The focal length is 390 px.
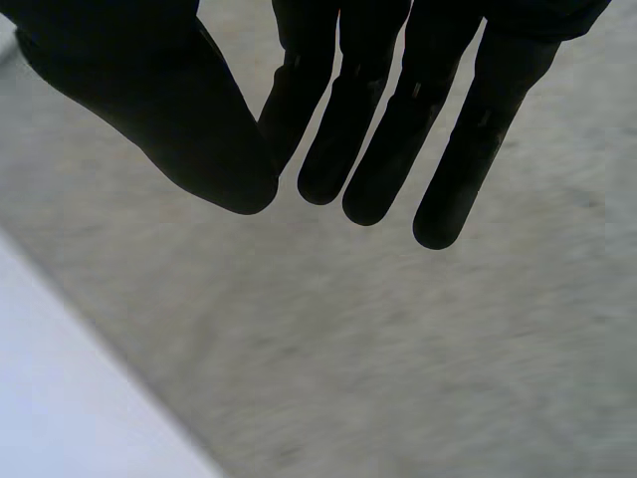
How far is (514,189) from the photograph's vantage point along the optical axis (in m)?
0.54

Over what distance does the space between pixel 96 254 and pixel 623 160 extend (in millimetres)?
750

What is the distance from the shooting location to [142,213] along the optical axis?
1.890 ft

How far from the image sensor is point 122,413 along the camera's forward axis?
450mm

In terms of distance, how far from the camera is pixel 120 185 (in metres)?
0.59

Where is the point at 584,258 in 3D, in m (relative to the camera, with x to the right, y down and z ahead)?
(0.351, 0.030, 0.506)

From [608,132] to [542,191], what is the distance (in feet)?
0.41

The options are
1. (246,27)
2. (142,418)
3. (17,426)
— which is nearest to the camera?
(17,426)

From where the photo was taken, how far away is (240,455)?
50.7 centimetres

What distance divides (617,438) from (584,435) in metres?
0.04

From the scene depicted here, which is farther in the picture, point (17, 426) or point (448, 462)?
point (448, 462)

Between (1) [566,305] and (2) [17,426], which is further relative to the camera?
(1) [566,305]

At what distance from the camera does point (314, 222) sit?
561 mm

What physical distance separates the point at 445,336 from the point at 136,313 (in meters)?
0.42

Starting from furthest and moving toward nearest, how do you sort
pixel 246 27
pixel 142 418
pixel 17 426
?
pixel 246 27, pixel 142 418, pixel 17 426

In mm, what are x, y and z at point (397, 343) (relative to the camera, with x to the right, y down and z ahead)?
(109, 141, 517)

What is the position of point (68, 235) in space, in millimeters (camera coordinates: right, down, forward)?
(-369, 0, 581)

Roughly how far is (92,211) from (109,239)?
0.06 m

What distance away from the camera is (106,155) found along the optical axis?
603 mm

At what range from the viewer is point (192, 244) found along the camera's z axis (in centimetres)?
56.2

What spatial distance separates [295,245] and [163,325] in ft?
0.70

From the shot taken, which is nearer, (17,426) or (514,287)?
(17,426)

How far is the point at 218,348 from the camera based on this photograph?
534mm
